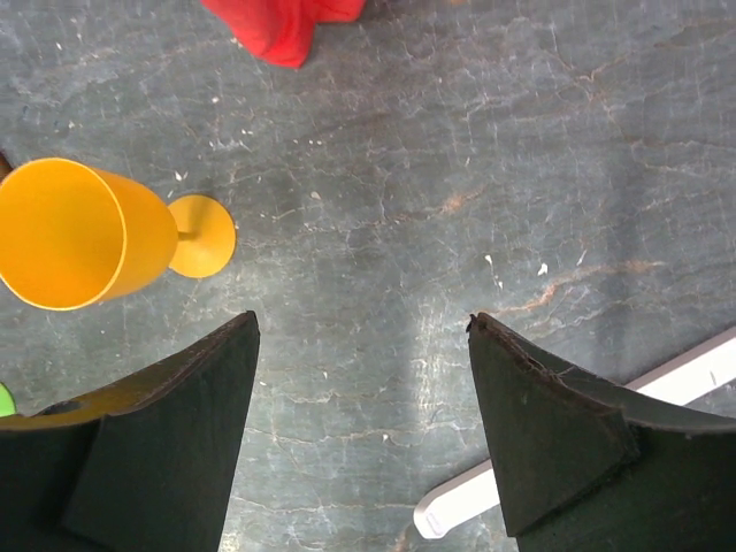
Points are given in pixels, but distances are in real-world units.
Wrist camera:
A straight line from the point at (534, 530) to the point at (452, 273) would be 30.6 cm long.
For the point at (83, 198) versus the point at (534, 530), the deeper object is the point at (83, 198).
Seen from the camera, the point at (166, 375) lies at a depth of 9.3 cm.
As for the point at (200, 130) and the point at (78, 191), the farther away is the point at (200, 130).
